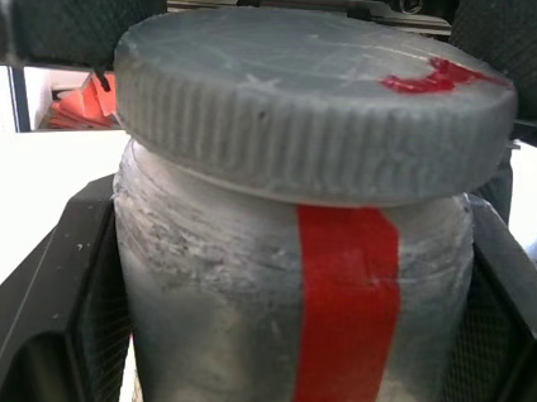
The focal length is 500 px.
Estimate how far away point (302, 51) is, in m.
0.065
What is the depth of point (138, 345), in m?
0.071
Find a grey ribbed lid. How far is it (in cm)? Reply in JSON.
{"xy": [318, 132], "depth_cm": 5.2}
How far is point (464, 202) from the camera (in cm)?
6.6
